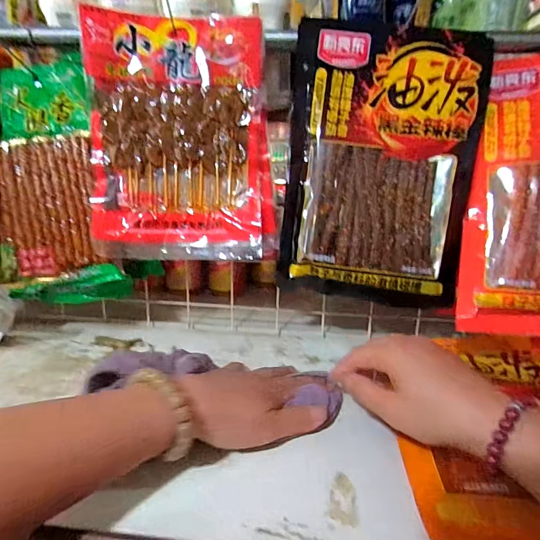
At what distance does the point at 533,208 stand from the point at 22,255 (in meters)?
0.54

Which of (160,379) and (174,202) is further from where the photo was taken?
(174,202)

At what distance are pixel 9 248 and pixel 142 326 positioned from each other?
7.30 inches

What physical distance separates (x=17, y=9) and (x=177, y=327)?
0.48 metres

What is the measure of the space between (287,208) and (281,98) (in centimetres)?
14.9

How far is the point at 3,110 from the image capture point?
15.98 inches

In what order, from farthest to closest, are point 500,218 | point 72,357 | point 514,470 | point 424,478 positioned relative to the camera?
point 72,357 → point 500,218 → point 424,478 → point 514,470

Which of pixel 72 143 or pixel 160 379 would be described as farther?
pixel 72 143

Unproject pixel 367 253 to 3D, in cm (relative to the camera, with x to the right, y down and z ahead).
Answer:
(10.3, -1.7, 39.0)

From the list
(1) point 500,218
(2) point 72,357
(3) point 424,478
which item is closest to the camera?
(3) point 424,478

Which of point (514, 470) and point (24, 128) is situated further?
point (24, 128)

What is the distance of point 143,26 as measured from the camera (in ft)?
1.24

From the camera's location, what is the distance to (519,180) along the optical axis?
37.1cm

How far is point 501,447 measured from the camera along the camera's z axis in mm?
217

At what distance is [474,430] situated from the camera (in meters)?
0.23

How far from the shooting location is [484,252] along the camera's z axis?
1.233ft

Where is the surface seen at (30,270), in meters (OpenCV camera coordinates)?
(-0.272, 0.001, 0.419)

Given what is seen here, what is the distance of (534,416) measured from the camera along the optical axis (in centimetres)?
22.3

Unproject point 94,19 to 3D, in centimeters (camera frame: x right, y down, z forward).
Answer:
(-17.1, -24.4, 35.9)

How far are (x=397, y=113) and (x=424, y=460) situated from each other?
324 millimetres

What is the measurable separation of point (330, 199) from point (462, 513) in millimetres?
282

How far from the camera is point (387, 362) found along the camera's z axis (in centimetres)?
28.3

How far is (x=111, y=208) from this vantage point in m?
0.39
